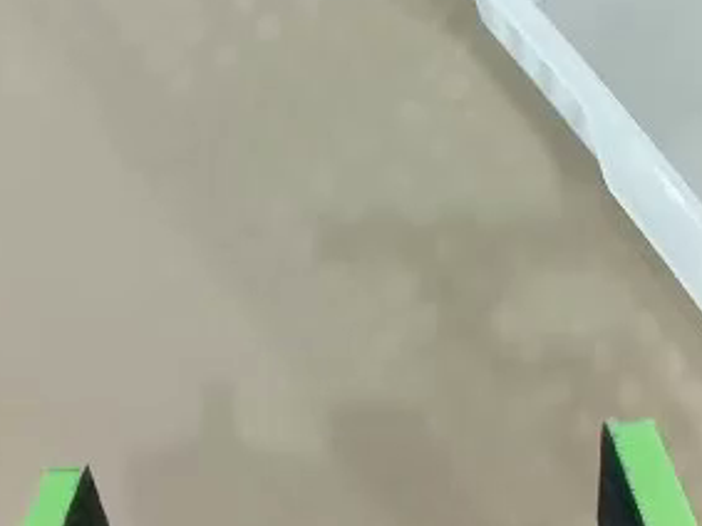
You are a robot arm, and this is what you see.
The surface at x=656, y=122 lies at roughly 23.6 cm from the camera.
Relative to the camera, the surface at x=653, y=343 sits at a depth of 23.6 cm.
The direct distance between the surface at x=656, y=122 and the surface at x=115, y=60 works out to 15.9 cm.
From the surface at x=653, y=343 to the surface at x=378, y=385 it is 7.6 cm.
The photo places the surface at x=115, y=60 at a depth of 26.1 cm.
